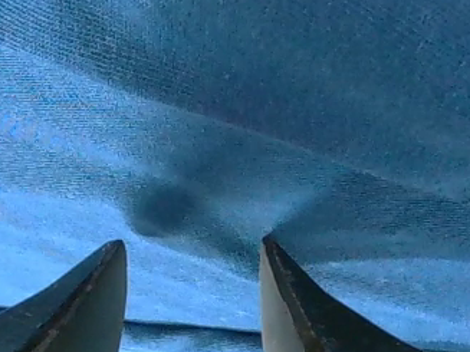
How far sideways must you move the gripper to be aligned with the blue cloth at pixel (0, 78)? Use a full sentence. The lateral shift required before the jaws line up with the blue cloth at pixel (0, 78) is 4.0 cm left.
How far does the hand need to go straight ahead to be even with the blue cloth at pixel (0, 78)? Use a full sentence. Looking down the gripper's axis, the fingertips are behind the blue cloth at pixel (0, 78) by 1.2 cm.
